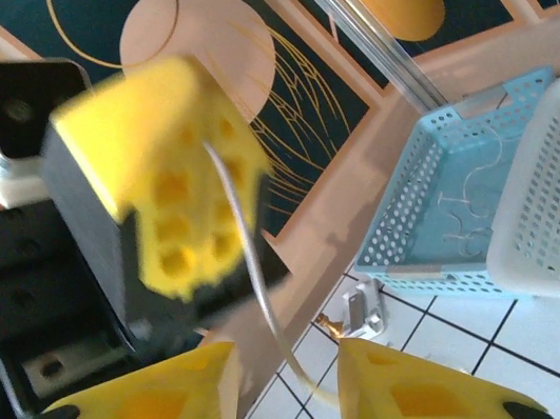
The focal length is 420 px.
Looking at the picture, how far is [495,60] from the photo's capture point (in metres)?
0.650

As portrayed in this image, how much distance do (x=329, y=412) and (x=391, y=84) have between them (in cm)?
59.0

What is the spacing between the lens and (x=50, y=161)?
0.116m

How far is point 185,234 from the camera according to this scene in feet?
0.365

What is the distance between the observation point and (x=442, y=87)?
789 millimetres

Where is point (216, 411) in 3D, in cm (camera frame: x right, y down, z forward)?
(-1.1, 3.5, 7.1)

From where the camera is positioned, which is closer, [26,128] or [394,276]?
[26,128]

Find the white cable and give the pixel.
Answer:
(247, 241)

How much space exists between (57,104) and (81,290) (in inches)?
3.19

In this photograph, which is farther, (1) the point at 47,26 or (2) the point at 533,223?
(1) the point at 47,26

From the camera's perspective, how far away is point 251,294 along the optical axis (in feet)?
0.506

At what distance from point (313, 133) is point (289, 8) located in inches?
8.57

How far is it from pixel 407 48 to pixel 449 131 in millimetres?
202

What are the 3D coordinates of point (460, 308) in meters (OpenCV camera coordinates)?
(0.213, 0.118, 0.491)

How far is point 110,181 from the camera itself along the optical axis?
0.094 metres

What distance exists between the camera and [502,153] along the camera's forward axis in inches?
23.15

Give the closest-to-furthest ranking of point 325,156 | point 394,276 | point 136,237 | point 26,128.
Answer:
1. point 136,237
2. point 26,128
3. point 394,276
4. point 325,156

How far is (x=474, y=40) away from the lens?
0.645 metres
